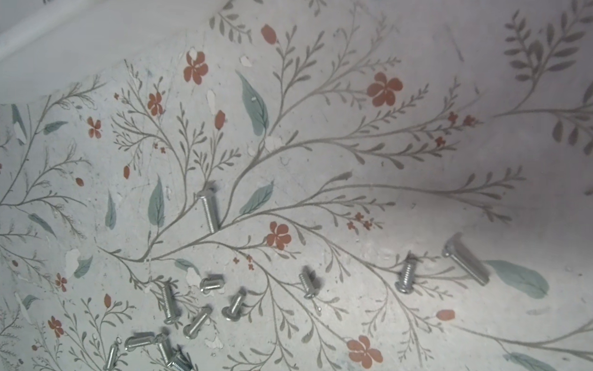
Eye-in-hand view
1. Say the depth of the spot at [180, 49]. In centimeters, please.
It's about 19.0 cm away.
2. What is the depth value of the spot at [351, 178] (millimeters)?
Looks like 152 mm.
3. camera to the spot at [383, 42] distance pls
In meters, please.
I'd say 0.138 m.
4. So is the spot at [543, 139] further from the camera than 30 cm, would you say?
No
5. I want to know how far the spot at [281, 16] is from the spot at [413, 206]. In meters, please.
~0.104 m
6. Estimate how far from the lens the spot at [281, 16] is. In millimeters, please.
About 159 mm from the camera.
